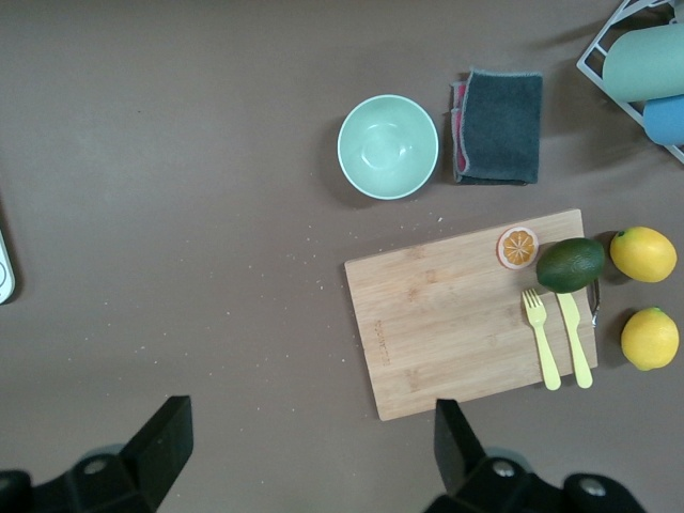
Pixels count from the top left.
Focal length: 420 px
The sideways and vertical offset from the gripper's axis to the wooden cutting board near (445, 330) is 0.154 m to the right and 0.088 m down.
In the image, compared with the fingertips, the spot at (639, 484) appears lower.
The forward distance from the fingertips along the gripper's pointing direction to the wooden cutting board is 0.400 m.
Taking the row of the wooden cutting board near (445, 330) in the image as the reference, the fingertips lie below it.
